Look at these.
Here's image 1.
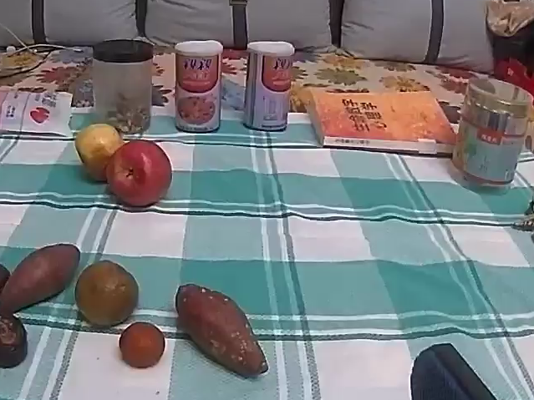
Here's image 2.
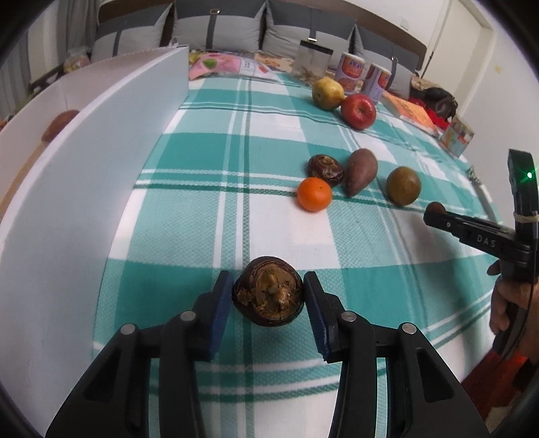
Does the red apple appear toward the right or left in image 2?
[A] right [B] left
A
